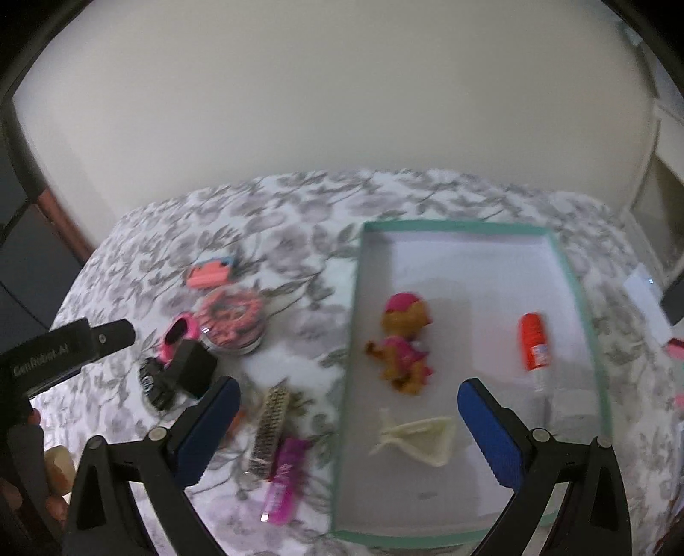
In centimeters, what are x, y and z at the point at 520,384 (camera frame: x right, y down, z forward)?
(14.9, 7.2, 18.2)

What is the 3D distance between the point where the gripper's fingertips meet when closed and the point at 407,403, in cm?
9.3

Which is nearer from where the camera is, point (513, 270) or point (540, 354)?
point (540, 354)

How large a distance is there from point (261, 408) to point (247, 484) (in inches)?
2.90

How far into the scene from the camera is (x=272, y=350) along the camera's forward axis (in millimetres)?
245

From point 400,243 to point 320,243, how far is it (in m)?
0.097

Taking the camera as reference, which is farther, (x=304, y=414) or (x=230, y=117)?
(x=230, y=117)

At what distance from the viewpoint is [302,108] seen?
0.358 m

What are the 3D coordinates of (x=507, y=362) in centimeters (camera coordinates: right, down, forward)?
(14.1, 5.3, 19.6)

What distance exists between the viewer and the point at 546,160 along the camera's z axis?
307 millimetres

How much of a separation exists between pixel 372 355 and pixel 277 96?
442 millimetres

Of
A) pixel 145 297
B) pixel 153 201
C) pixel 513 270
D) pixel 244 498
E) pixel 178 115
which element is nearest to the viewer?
pixel 244 498

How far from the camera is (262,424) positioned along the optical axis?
191 mm

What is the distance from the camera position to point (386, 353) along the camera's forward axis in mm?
195

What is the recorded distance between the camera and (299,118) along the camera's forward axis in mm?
373

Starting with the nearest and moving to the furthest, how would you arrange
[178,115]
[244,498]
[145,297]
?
[244,498], [145,297], [178,115]

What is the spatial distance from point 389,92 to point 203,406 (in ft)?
1.460

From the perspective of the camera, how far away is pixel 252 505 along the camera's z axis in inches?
6.35

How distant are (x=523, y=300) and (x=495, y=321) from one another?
4.5cm

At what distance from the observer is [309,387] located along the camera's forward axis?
21.9cm

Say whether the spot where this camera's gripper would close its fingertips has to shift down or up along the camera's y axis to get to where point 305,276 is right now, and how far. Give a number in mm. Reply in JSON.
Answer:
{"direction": "up", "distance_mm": 65}

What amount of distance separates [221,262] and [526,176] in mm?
504

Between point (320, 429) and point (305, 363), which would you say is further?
point (305, 363)

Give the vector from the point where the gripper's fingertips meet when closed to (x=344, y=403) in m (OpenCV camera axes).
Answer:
(-0.003, 0.046, 0.073)

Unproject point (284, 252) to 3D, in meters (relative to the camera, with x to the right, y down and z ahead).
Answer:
(-0.078, -0.060, 0.319)

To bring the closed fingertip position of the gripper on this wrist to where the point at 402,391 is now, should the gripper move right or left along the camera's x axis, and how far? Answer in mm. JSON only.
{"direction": "right", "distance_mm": 41}

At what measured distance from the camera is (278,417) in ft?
0.634
